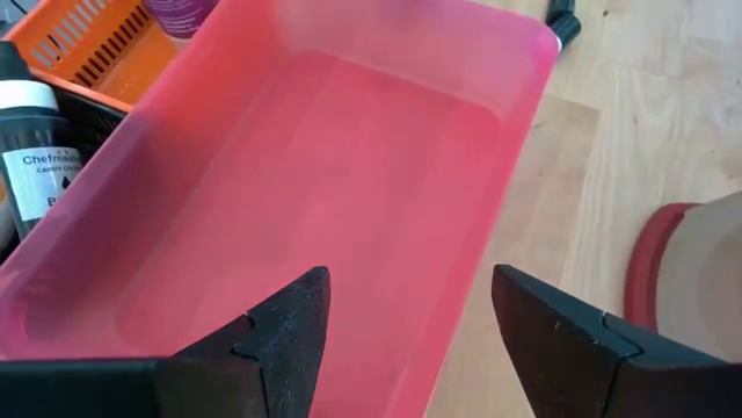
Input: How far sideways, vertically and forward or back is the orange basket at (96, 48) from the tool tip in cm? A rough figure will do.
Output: Left: 21 centimetres, up: 8 centimetres and forward: 19 centimetres
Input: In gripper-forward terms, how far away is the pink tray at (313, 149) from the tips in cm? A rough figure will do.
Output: About 15 centimetres
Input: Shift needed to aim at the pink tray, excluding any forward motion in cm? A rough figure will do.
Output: Left: 5 centimetres and up: 1 centimetre
